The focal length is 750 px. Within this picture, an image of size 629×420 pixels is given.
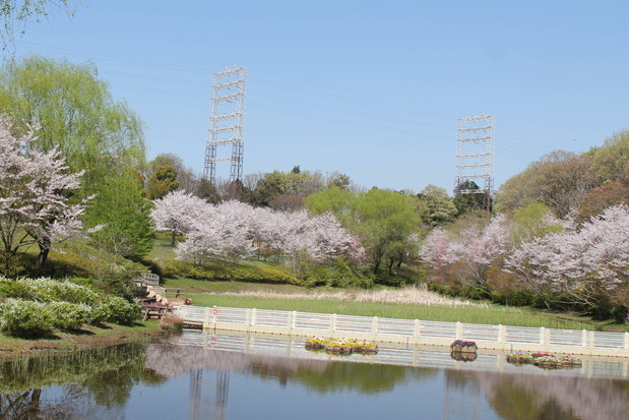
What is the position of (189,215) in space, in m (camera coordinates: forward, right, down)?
(66.55, -11.28, 0.46)

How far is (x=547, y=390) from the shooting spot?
24.0 metres

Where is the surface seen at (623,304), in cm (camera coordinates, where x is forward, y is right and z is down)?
(4267, 1693, 518)

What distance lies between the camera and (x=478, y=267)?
5992cm

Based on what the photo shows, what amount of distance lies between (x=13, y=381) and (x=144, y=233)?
29.5m

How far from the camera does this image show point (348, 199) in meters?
75.6

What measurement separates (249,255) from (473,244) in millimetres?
19260

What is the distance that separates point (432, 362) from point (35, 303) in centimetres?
1441

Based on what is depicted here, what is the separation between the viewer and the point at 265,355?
26713 millimetres

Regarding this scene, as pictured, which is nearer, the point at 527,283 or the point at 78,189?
the point at 78,189

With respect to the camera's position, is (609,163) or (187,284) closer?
(187,284)

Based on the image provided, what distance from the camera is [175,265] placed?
54.6 metres

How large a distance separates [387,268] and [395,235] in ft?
16.8

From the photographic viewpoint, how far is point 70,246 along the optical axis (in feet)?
127

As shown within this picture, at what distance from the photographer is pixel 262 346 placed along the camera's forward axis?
2923cm

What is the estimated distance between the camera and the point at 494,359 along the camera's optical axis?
3066 centimetres

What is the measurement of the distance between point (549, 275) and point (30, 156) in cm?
3185

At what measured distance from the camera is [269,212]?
74660mm

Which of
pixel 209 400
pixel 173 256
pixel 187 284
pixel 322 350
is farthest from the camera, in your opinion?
pixel 173 256

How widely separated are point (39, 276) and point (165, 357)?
41.9 ft

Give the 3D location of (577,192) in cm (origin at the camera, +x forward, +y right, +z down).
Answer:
(7912, 2699, -182)

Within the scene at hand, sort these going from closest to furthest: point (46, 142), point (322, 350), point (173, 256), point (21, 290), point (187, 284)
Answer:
point (21, 290)
point (322, 350)
point (46, 142)
point (187, 284)
point (173, 256)
